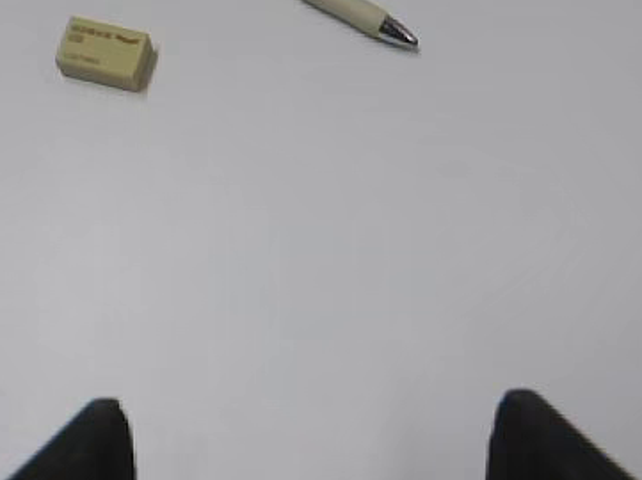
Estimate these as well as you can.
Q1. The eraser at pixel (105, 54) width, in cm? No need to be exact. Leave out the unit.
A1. 2

